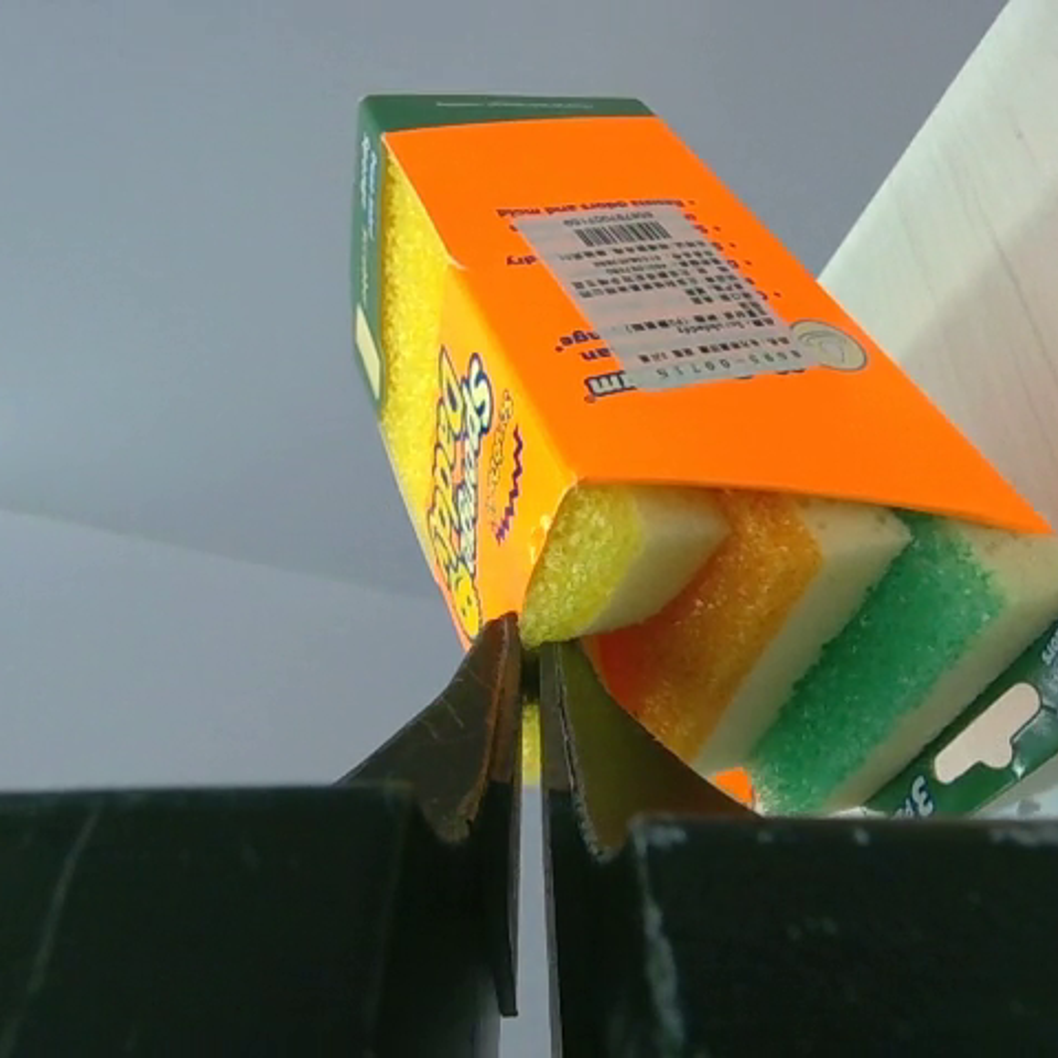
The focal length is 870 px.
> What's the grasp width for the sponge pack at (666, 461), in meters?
Around 0.089 m, I'd say.
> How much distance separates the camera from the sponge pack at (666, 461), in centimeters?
Roughly 11.8 cm.
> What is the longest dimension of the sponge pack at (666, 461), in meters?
I'd say 0.150 m.
